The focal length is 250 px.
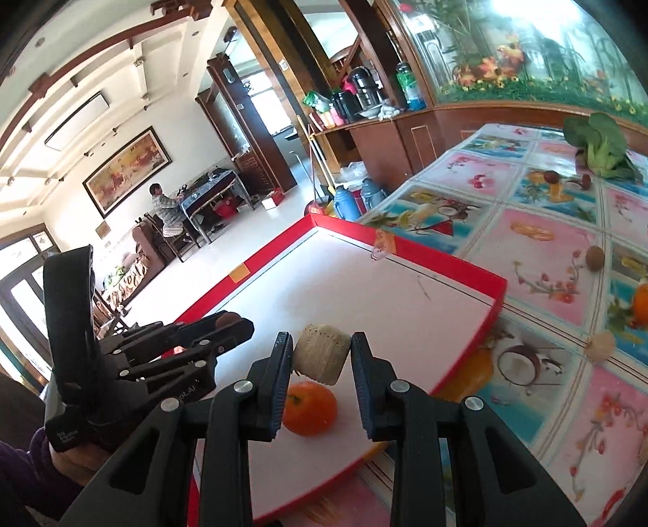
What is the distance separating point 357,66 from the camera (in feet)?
4.628

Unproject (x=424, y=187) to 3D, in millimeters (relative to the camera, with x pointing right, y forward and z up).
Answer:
(149, 323, 124)

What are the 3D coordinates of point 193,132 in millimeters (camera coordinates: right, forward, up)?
(-2434, 3752, 2693)

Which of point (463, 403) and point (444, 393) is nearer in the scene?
point (463, 403)

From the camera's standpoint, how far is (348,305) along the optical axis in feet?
0.700

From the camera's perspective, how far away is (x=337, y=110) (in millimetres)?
1421

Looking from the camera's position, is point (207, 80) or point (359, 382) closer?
point (359, 382)

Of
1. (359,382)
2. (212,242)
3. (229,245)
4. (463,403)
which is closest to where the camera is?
(463,403)

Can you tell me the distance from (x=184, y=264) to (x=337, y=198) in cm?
252.1

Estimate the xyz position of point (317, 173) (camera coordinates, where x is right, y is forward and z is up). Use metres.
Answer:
(-0.031, 2.208, 0.942)

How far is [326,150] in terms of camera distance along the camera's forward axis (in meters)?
1.929

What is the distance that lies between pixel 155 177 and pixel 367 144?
4169 mm

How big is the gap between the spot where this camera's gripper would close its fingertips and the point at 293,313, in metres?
0.110

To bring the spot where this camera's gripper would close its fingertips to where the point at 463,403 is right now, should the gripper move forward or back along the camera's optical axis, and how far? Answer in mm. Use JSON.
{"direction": "back", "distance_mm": 64}

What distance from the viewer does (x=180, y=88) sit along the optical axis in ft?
10.373

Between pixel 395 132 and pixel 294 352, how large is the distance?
1467mm

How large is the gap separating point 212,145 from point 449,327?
201.21 inches

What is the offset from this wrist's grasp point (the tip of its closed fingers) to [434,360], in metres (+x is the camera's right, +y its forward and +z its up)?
(0.073, 0.015, -0.019)

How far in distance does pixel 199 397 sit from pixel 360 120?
1.661 m

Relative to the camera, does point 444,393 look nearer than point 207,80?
Yes

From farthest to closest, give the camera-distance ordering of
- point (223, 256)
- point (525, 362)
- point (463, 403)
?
point (223, 256) → point (525, 362) → point (463, 403)

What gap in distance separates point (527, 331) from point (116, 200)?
17.535 feet

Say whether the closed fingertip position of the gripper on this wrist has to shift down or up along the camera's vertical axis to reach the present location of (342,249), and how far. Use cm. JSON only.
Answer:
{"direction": "up", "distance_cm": 6.4}

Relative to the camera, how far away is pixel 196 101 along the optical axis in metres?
3.539

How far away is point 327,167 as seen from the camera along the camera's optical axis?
203.2 cm

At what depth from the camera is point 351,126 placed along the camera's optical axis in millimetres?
1411

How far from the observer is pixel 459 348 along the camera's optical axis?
141 mm
